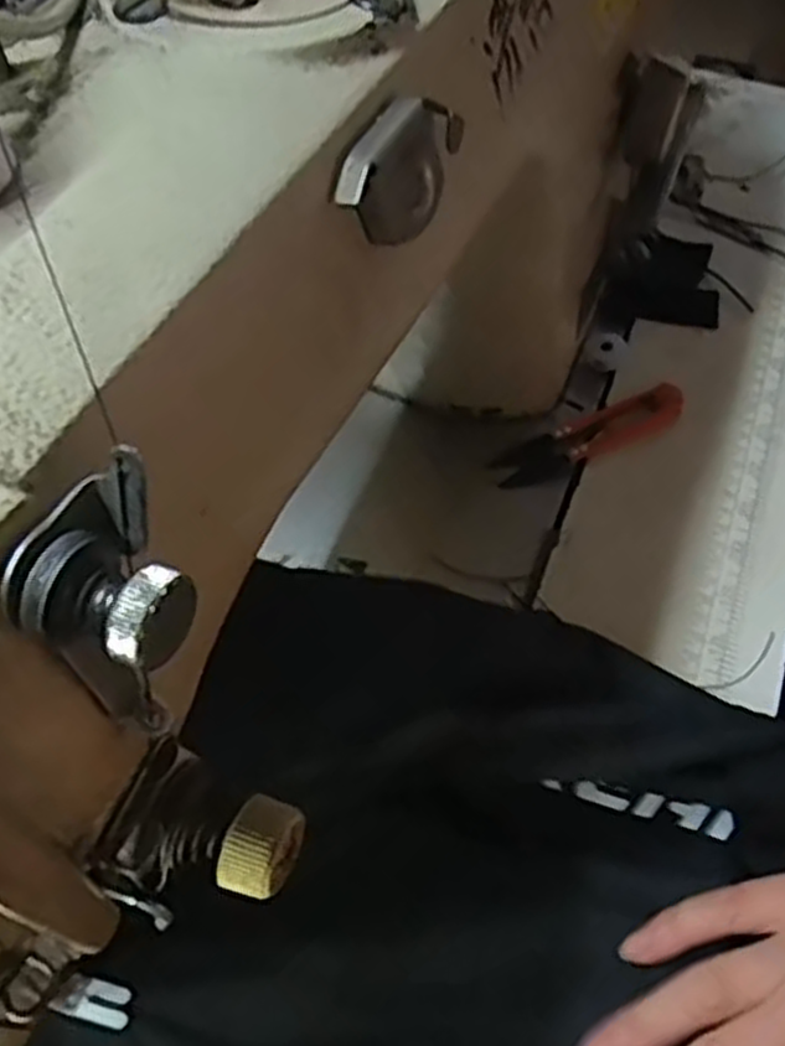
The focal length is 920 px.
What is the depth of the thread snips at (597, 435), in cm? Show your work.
Endpoints: (498, 484), (683, 401)
Real span ≈ 10.0 cm
Span in pixels = sqrt((683 - 498)^2 + (484 - 401)^2) = 203 px
Depth = focal length * real span / span in pixels = 920 * 10.0 / 203 = 45.3 cm
